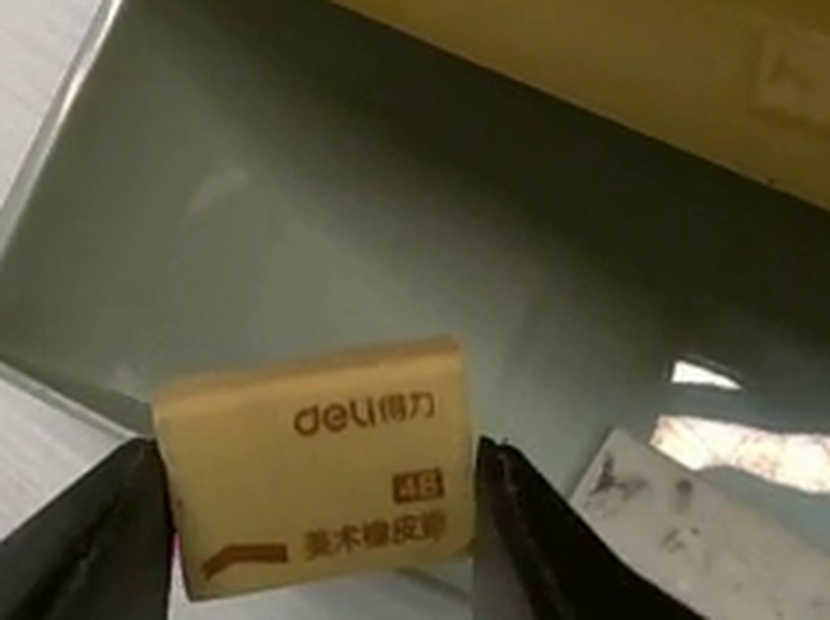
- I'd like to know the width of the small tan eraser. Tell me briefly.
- Width-wise, the small tan eraser comes in at 31 millimetres.
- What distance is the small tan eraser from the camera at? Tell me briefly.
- Relative to the camera, the small tan eraser sits at a depth of 142 millimetres.
